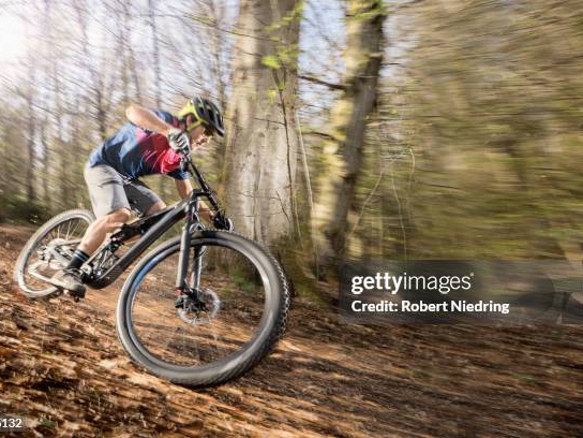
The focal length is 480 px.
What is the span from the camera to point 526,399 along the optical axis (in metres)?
3.34

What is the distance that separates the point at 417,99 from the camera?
15.9 ft

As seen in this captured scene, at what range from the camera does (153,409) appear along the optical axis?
236 centimetres

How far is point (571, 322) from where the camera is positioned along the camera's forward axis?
538 cm

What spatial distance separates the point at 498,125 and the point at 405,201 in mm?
1193

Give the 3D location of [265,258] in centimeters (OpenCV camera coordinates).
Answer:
(-14, 20, 249)

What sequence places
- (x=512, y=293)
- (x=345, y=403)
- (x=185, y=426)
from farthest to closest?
(x=512, y=293), (x=345, y=403), (x=185, y=426)

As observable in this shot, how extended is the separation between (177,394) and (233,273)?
100cm

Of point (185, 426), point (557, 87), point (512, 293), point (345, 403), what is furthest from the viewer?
point (512, 293)

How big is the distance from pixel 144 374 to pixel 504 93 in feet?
13.2

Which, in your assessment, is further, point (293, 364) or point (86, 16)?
point (86, 16)

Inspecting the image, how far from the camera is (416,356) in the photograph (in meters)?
3.96

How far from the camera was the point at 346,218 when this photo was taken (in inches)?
183

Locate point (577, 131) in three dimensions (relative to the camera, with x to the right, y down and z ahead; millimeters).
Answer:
(2696, -825, 4561)

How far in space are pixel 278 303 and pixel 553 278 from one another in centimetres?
409

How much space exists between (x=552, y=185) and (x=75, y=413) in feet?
15.1

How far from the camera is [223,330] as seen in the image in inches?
120

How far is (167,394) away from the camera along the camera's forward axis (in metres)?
2.50

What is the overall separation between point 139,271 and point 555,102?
13.3ft

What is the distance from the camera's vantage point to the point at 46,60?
5.46 meters

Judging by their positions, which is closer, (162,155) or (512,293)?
(162,155)

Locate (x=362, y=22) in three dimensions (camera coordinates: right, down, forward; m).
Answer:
(0.63, -1.75, 4.24)

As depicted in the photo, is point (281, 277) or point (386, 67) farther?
point (386, 67)
